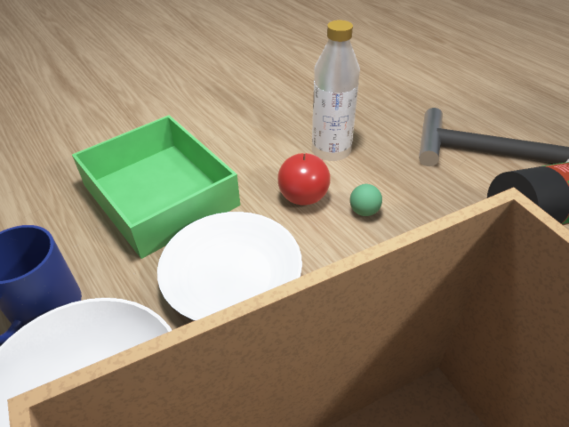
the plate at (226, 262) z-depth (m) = 0.54
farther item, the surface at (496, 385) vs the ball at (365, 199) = ball at (365, 199)
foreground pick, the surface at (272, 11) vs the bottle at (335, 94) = bottle at (335, 94)
